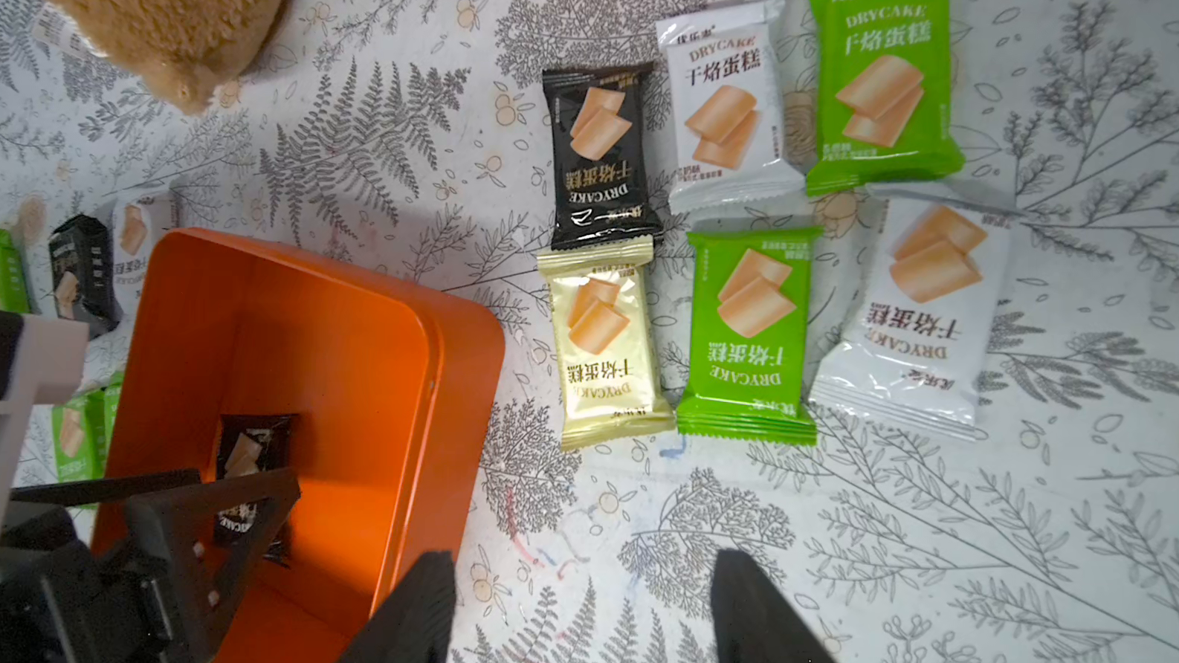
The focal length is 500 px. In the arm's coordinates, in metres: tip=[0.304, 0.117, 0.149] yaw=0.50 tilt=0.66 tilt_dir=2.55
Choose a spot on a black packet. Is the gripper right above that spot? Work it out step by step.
Black packet: pixel (601, 189)
Where the gripper would land: (686, 452)
Error right in the picture: about -0.032 m
Error up in the picture: about 0.108 m
Picture right, in the arm's axes = (cos(yaw), sin(yaw)) = (cos(0.50), sin(0.50)) = (0.878, 0.479)
Picture up, in the arm's axes = (-sin(yaw), cos(yaw)) = (-0.479, 0.878)
Move = error right * picture right + error up * picture up = -0.032 * (0.878, 0.479) + 0.108 * (-0.479, 0.878) = (-0.080, 0.079) m
New position = tip + move = (0.304, 0.117) + (-0.080, 0.079) = (0.224, 0.196) m
Distance to move = sqrt((-0.080)^2 + 0.079^2) = 0.112 m
Lined up (within 0.02 m)? 0.112 >= 0.02, so no
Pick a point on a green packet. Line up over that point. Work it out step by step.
Green packet: pixel (879, 1)
Where the gripper would land: (686, 452)
Error right in the picture: about 0.079 m
Error up in the picture: about 0.166 m
Picture right, in the arm's axes = (cos(yaw), sin(yaw)) = (cos(0.50), sin(0.50)) = (0.878, 0.479)
Picture up, in the arm's axes = (-sin(yaw), cos(yaw)) = (-0.479, 0.878)
Move = error right * picture right + error up * picture up = 0.079 * (0.878, 0.479) + 0.166 * (-0.479, 0.878) = (-0.010, 0.184) m
New position = tip + move = (0.304, 0.117) + (-0.010, 0.184) = (0.294, 0.301) m
Distance to move = sqrt((-0.010)^2 + 0.184^2) = 0.184 m
Already lined up (within 0.02 m)? 0.184 >= 0.02, so no
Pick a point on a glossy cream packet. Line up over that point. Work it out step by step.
Glossy cream packet: pixel (616, 403)
Where the gripper would land: (686, 452)
Error right in the picture: about -0.028 m
Error up in the picture: about 0.020 m
Picture right, in the arm's axes = (cos(yaw), sin(yaw)) = (cos(0.50), sin(0.50)) = (0.878, 0.479)
Picture up, in the arm's axes = (-sin(yaw), cos(yaw)) = (-0.479, 0.878)
Move = error right * picture right + error up * picture up = -0.028 * (0.878, 0.479) + 0.020 * (-0.479, 0.878) = (-0.034, 0.004) m
New position = tip + move = (0.304, 0.117) + (-0.034, 0.004) = (0.270, 0.121) m
Distance to move = sqrt((-0.034)^2 + 0.004^2) = 0.034 m
Already lined up (within 0.02 m)? 0.034 >= 0.02, so no
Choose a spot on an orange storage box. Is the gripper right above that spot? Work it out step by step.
Orange storage box: pixel (270, 328)
Where the gripper would land: (686, 452)
Error right in the picture: about -0.250 m
Error up in the picture: about 0.053 m
Picture right, in the arm's axes = (cos(yaw), sin(yaw)) = (cos(0.50), sin(0.50)) = (0.878, 0.479)
Picture up, in the arm's axes = (-sin(yaw), cos(yaw)) = (-0.479, 0.878)
Move = error right * picture right + error up * picture up = -0.250 * (0.878, 0.479) + 0.053 * (-0.479, 0.878) = (-0.245, -0.073) m
New position = tip + move = (0.304, 0.117) + (-0.245, -0.073) = (0.059, 0.044) m
Distance to move = sqrt((-0.245)^2 + (-0.073)^2) = 0.256 m
Lined up (within 0.02 m)? 0.256 >= 0.02, so no
